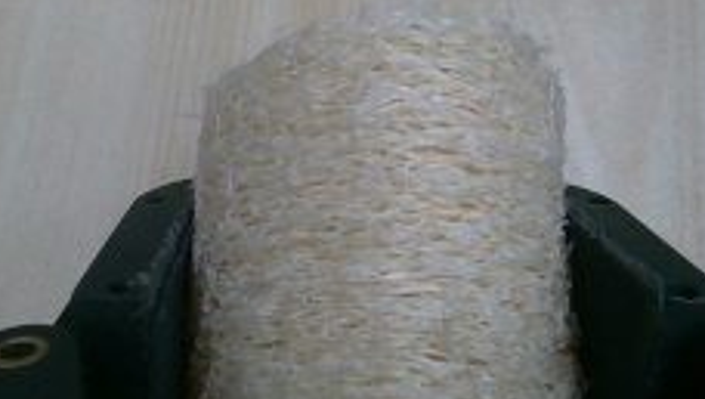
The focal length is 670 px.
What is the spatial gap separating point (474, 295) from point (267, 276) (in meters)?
0.02

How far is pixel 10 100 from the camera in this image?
0.13 m

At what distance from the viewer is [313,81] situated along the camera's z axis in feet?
0.21

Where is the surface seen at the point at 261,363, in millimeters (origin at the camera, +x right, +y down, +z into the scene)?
(-8, 15, 60)

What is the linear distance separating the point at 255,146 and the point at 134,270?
1.9 cm

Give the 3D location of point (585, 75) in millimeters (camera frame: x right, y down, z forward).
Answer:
(47, -25, 139)

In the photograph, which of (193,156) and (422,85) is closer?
(422,85)

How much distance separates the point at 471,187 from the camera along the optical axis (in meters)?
0.06

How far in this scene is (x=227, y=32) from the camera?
0.447 ft

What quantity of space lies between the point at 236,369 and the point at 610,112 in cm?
10.3

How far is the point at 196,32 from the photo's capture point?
0.445ft

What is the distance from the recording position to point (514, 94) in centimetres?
6.9

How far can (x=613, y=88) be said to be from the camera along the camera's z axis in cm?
13.9

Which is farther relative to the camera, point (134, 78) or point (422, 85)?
point (134, 78)

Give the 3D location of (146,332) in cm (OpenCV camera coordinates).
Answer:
(-2.0, 1.3, 6.5)

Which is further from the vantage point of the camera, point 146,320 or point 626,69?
point 626,69

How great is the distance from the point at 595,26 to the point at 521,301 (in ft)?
0.32

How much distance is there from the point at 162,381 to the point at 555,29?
110 millimetres

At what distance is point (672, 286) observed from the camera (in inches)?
2.66

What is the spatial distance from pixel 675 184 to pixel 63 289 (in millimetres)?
116

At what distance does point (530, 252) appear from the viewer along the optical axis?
0.07 m
